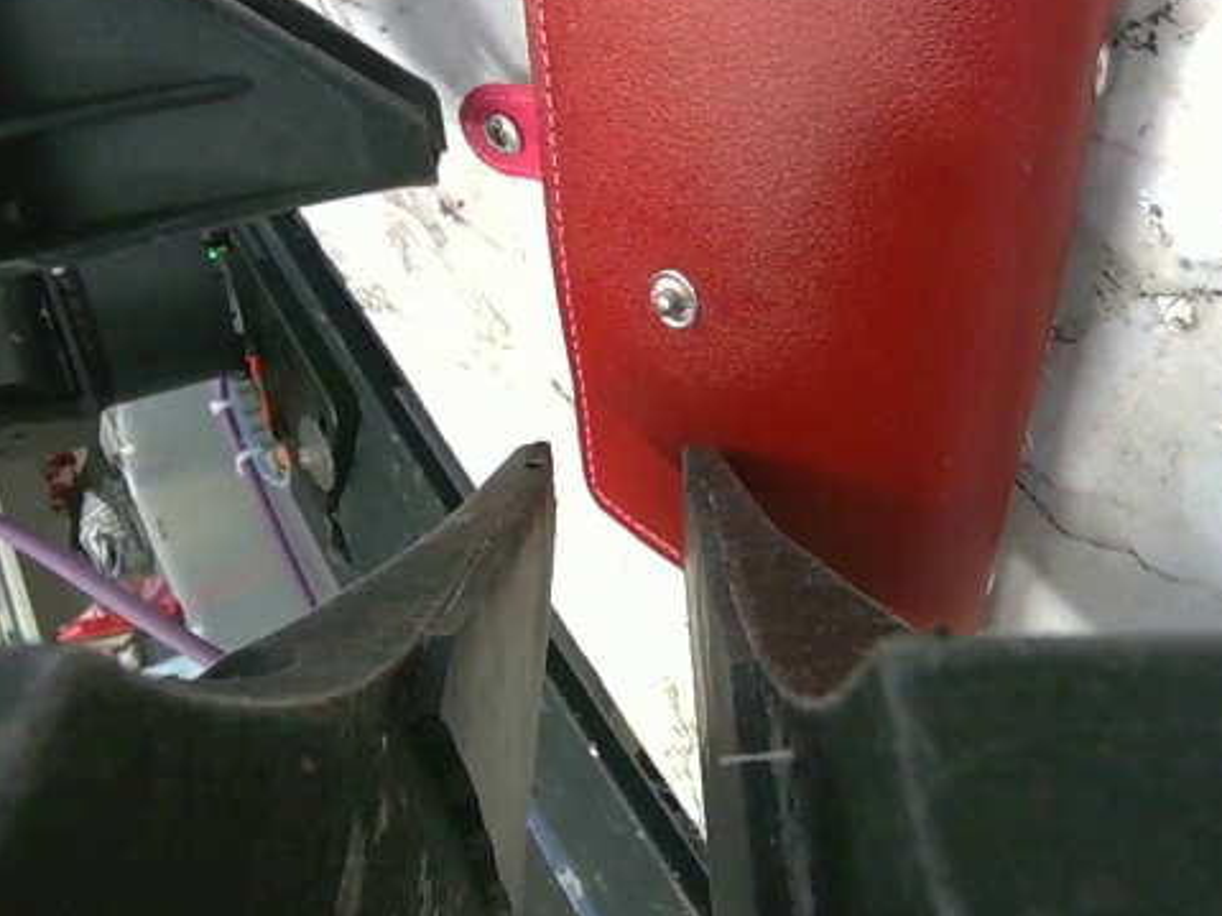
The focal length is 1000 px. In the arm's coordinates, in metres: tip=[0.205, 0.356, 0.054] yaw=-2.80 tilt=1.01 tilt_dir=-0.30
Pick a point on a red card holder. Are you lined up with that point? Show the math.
Red card holder: pixel (804, 113)
Going straight down, the gripper lands at: (687, 442)
Offset right in the image ≈ 0.025 m
Offset up in the image ≈ 0.053 m
Image right, in the arm's axes = (cos(yaw), sin(yaw)) = (cos(-2.80), sin(-2.80)) = (-0.942, -0.335)
Image up, in the arm's axes = (-sin(yaw), cos(yaw)) = (0.335, -0.942)
Move = offset right × image right + offset up × image up = 0.025 × (-0.942, -0.335) + 0.053 × (0.335, -0.942) = (-0.006, -0.058) m
Target = tip + move = (0.205, 0.356) + (-0.006, -0.058) = (0.199, 0.298) m
Length of the move = √((-0.006)² + (-0.058)²) = 0.058 m
Lined up (within 0.02 m)? 0.058 ≥ 0.02, so no
